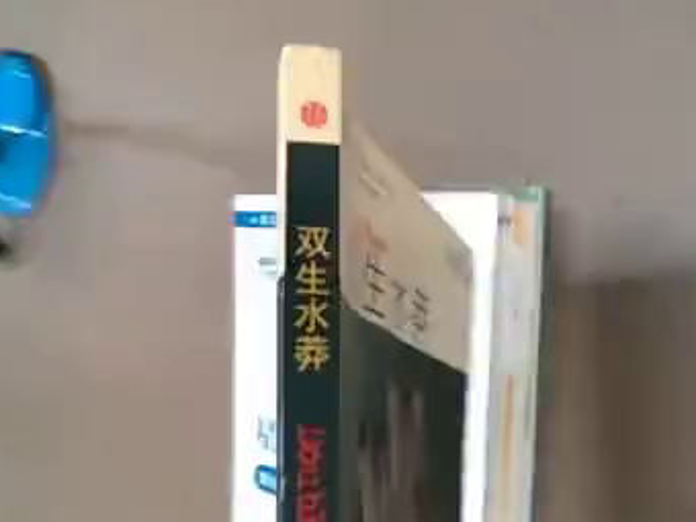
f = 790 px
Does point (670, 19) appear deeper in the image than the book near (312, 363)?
Yes
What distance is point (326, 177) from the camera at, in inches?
5.2
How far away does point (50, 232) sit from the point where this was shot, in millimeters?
661
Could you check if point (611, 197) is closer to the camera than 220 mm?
No
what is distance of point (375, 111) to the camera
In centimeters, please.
43.6
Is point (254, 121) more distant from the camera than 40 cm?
Yes
